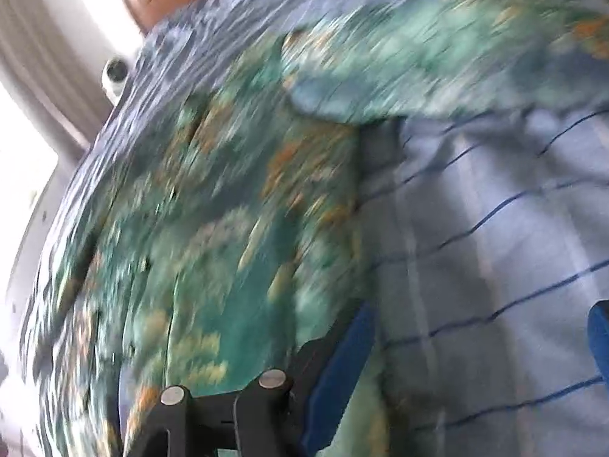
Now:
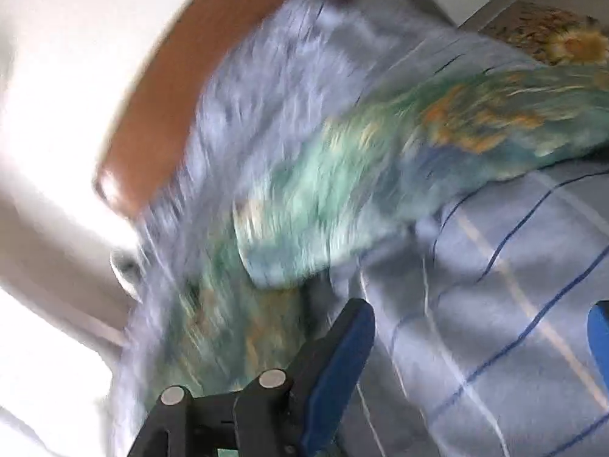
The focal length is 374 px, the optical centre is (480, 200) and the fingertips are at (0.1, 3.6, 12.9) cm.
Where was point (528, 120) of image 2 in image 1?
out of view
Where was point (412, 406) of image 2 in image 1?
[487, 283]
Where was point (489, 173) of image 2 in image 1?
out of view
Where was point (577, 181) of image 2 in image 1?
out of view
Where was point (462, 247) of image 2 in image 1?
[592, 151]
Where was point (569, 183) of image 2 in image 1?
out of view
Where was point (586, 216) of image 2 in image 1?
out of view
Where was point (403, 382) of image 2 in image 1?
[489, 254]
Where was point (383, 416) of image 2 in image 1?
[441, 289]
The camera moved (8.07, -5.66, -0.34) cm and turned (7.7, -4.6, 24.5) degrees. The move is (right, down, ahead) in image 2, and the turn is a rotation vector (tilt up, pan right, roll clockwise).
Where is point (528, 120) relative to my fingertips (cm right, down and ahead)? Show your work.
In image 1: out of view, so can't triangulate
Estimated depth ≈ 21.1 cm
Right of the camera = (x - centre x) * depth / focal length = (528 - 480) * 21.1 / 374 = 2.7 cm
Down from the camera = (y - centre y) * depth / focal length = (120 - 200) * 21.1 / 374 = -4.5 cm
Offset = (right, down, depth) - fingertips = (2.7, -4.5, 21.1) - (0.1, 3.6, 12.9) = (2.6, -8.1, 8.2) cm
Between the fingers? no
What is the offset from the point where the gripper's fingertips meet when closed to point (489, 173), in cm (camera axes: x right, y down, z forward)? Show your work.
In image 1: out of view, so can't triangulate
Estimated depth ≈ 21.5 cm
Right of the camera = (x - centre x) * depth / focal length = (489 - 480) * 21.5 / 374 = 0.5 cm
Down from the camera = (y - centre y) * depth / focal length = (173 - 200) * 21.5 / 374 = -1.6 cm
Offset = (right, down, depth) - fingertips = (0.5, -1.6, 21.5) - (0.1, 3.6, 12.9) = (0.4, -5.2, 8.6) cm
Between the fingers? no
